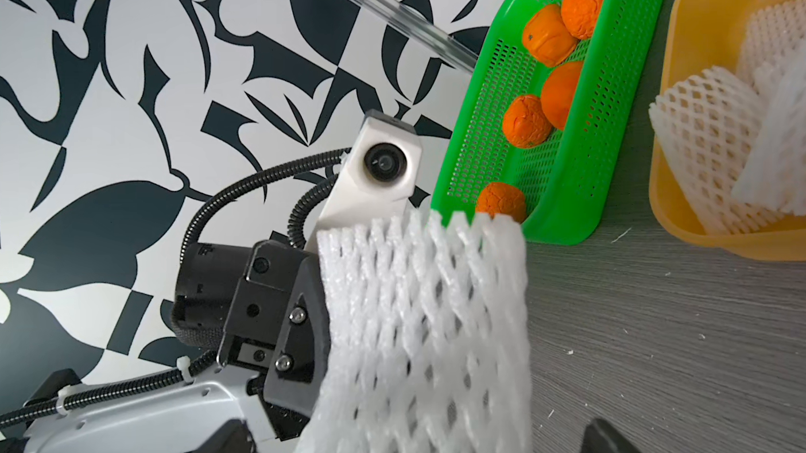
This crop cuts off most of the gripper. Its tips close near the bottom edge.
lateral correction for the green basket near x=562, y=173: right
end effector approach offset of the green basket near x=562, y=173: 0.253 m
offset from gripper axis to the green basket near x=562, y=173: right: 0.120 m, down: 0.031 m
